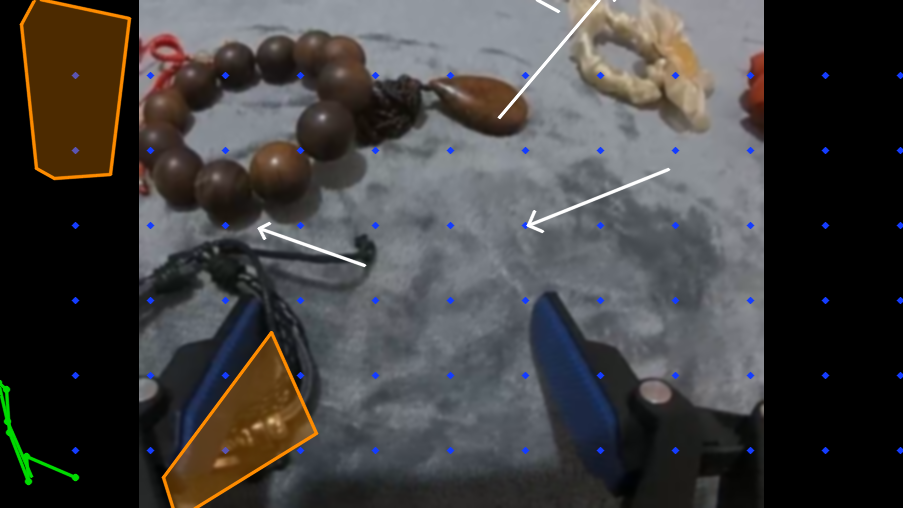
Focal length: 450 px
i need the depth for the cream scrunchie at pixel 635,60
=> 215 mm
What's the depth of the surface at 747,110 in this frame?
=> 199 mm
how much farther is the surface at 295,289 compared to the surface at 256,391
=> 24 mm
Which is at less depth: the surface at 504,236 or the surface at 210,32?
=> The surface at 504,236
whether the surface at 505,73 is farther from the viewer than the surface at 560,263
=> Yep
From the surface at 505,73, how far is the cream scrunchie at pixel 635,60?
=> 82 mm
